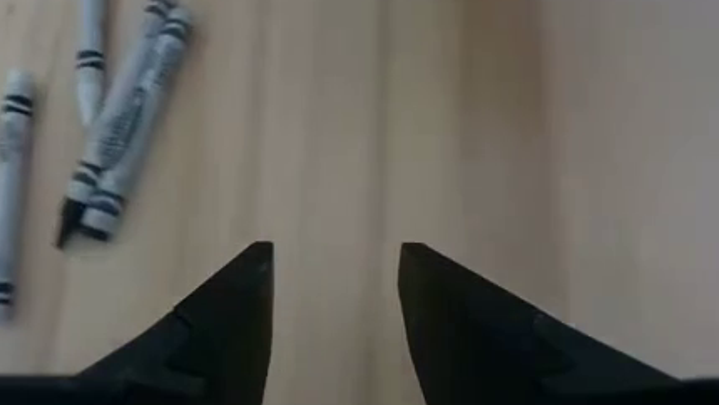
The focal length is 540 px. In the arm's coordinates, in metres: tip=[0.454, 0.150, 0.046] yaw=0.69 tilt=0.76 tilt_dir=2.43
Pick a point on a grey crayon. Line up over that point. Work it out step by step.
Grey crayon: at (17, 102)
Where the gripper would land: (360, 303)
Offset right in the picture ≈ -0.107 m
Offset up in the picture ≈ 0.065 m
Picture right, in the arm's axes = (cos(yaw), sin(yaw)) = (cos(0.69), sin(0.69)) = (0.771, 0.637)
Picture up, in the arm's axes = (-sin(yaw), cos(yaw)) = (-0.637, 0.771)
Move = offset right × picture right + offset up × picture up = -0.107 × (0.771, 0.637) + 0.065 × (-0.637, 0.771) = (-0.124, -0.018) m
Goal = tip + move = (0.454, 0.150) + (-0.124, -0.018) = (0.330, 0.132) m
Distance to move = √((-0.124)² + (-0.018)²) = 0.125 m
Already lined up (within 0.02 m)? 0.125 ≥ 0.02, so no
